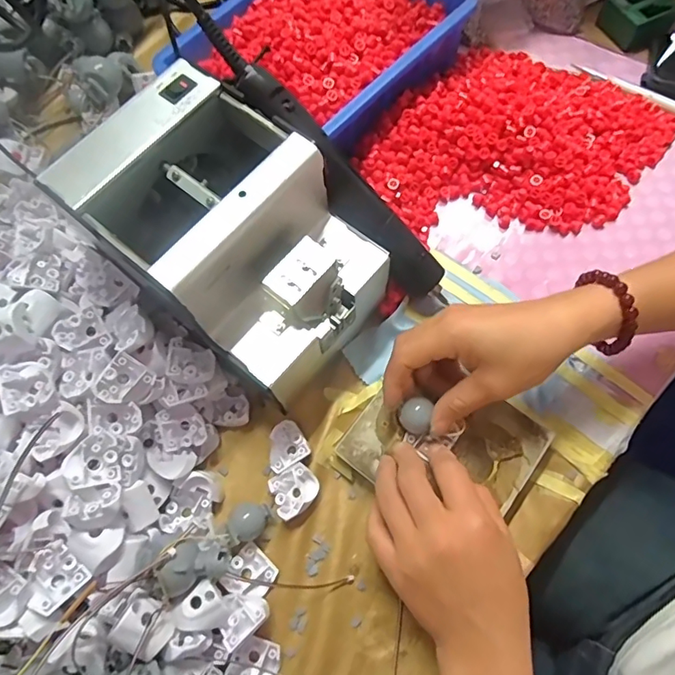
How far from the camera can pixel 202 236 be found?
28.1cm

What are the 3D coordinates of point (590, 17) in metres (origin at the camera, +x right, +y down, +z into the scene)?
(0.264, -0.333, 0.520)

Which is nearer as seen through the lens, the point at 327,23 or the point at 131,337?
the point at 131,337

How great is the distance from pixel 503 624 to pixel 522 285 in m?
0.254

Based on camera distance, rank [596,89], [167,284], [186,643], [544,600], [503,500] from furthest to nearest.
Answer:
[596,89]
[544,600]
[503,500]
[186,643]
[167,284]

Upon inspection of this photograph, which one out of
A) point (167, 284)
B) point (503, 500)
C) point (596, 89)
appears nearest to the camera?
point (167, 284)

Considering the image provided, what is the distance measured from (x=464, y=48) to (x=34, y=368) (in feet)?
1.612

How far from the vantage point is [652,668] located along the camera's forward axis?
0.335m

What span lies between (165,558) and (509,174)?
1.309 ft

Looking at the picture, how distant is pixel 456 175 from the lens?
0.447m

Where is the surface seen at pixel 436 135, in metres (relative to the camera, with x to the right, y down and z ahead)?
(0.088, -0.179, 0.443)

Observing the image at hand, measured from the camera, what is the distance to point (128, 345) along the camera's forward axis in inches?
12.96

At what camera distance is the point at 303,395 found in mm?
382

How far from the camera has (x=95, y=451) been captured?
319 millimetres

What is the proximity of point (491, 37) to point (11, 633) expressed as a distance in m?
0.635

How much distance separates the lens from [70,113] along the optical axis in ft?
1.720

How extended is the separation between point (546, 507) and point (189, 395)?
264mm

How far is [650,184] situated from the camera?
17.38 inches

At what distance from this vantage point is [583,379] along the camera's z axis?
0.380m

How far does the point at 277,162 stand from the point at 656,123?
37.5cm

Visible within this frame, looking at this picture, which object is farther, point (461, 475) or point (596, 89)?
point (596, 89)

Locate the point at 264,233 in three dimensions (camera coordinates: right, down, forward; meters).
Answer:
(-0.046, -0.065, 0.312)
